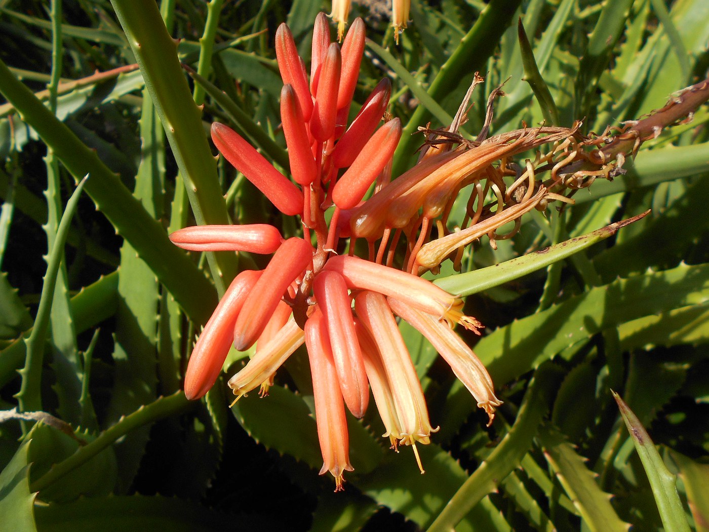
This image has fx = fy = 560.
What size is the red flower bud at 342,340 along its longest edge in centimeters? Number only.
2.9

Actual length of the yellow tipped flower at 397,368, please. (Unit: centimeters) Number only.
3.9

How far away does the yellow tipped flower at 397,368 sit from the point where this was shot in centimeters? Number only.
11.5

